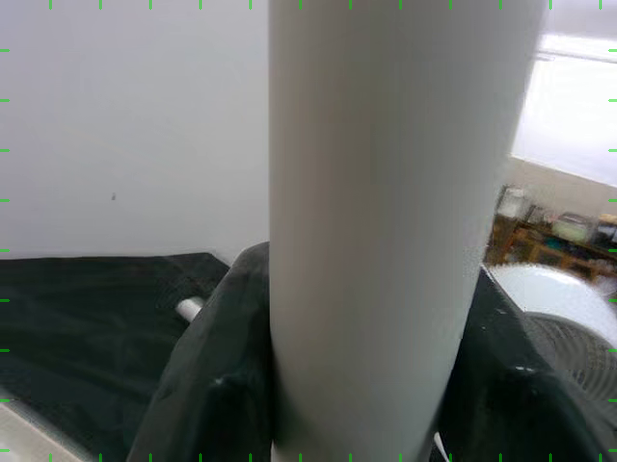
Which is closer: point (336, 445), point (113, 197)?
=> point (336, 445)
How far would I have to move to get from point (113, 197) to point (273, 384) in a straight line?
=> 665 millimeters
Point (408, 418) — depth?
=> 60 millimeters
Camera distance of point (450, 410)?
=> 64 millimeters
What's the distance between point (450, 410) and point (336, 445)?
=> 19 millimeters
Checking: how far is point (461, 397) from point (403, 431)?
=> 11 millimeters
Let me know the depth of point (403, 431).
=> 61 millimeters
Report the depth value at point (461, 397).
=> 61 millimeters
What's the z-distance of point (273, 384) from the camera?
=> 64 millimeters
